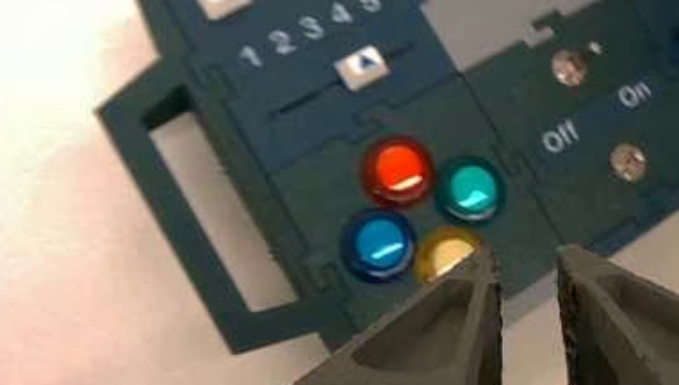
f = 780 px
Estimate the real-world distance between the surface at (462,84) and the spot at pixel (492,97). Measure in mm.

16

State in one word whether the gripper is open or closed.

Open

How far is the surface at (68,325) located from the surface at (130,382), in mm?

41

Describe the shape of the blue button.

The blue button is round.

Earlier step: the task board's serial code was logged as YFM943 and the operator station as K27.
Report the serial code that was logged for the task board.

The task board's serial code was logged as YFM943.

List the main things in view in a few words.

Dark control panel with handle, four coloured buttons, slider, switches, gripper jaws

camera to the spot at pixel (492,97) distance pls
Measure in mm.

359

